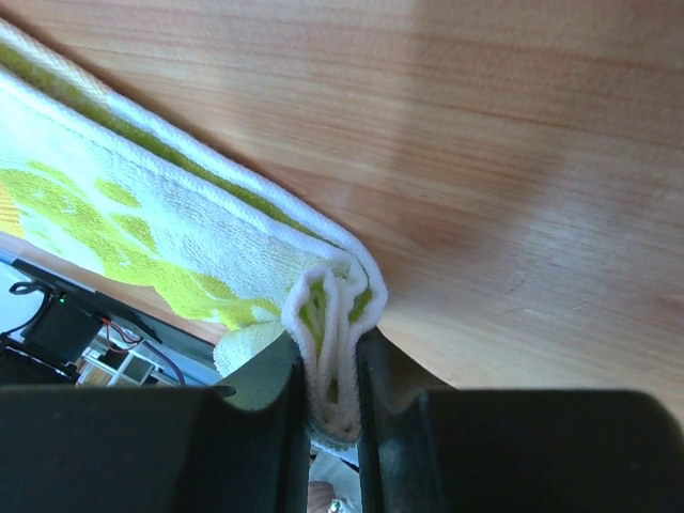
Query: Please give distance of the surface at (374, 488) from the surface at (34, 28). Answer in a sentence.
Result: The direct distance between the surface at (374, 488) and the surface at (34, 28) works out to 12.2 cm.
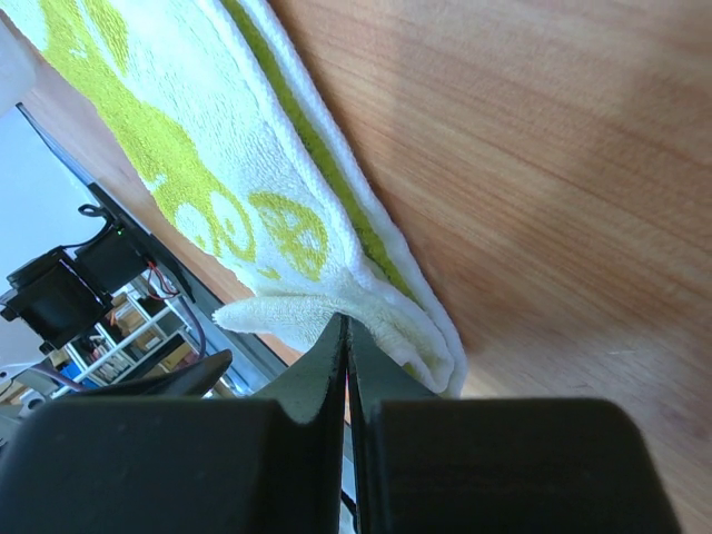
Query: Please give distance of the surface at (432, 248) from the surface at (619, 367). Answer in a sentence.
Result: The direct distance between the surface at (432, 248) and the surface at (619, 367) works out to 4.3 cm.
